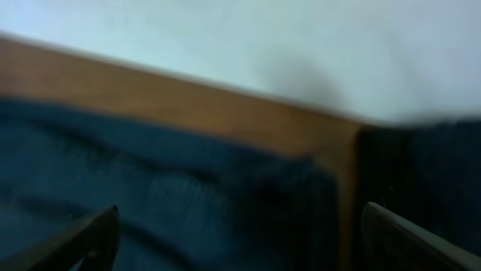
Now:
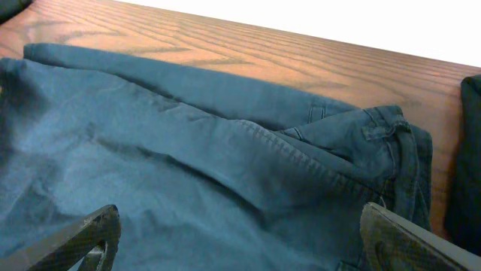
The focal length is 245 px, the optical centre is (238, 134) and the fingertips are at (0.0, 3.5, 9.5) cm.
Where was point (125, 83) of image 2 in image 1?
[54, 143]
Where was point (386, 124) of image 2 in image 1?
[301, 174]
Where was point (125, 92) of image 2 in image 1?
[56, 149]
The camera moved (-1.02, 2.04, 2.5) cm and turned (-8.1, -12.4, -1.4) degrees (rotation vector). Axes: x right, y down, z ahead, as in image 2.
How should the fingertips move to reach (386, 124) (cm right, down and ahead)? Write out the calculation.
In image 1: (301, 174)
Lens distortion: small
Corrected for the turn = (301, 174) rotated by (8.1, 12.4, 1.4) degrees = (360, 143)
Parallax in x = 360 - 386 = -26 px
Pixels from centre = 360 - 238 = 122 px
Depth = (focal length · move right - pixels from centre · move ahead) / parallax = (245 · (-1.02) - 122 · 2.5) / (-26) = (-249.9 - 305) / (-26) = -554.9 / (-26) = 21.3 cm
Right of the camera = (x - centre x) · depth / focal length = (386 - 238) · 21.3 / 245 = 12.9 cm
Down from the camera = (y - centre y) · depth / focal length = (124 - 134) · 21.3 / 245 = -0.9 cm
From the fingertips = (right, down, depth) - fingertips = (12.9, -0.9, 21.3) - (0.0, 3.5, 9.5) = (12.9, -4.4, 11.8) cm
Would closing now pinch that exact spot? no
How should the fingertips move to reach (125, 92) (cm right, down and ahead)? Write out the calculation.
In image 1: (56, 149)
Lens distortion: small
Corrected for the turn = (56, 149) rotated by (8.1, 12.4, 1.4) degrees = (128, 111)
Parallax in y = 111 - 92 = 19 px
Pixels from centre = 111 - 134 = -23 px
Depth = (focal length · move down - pixels from centre · move ahead) / parallax = (245 · 2.04 - (-23) · 2.5) / 19 = (499.8 - (-57.5)) / 19 = 557.3 / 19 = 29.3 cm
Right of the camera = (x - centre x) · depth / focal length = (125 - 238) · 29.3 / 245 = -13.5 cm
Down from the camera = (y - centre y) · depth / focal length = (92 - 134) · 29.3 / 245 = -5.0 cm
From the fingertips = (right, down, depth) - fingertips = (-13.5, -5.0, 29.3) - (0.0, 3.5, 9.5) = (-13.5, -8.5, 19.8) cm
Would closing now pinch that exact spot? no
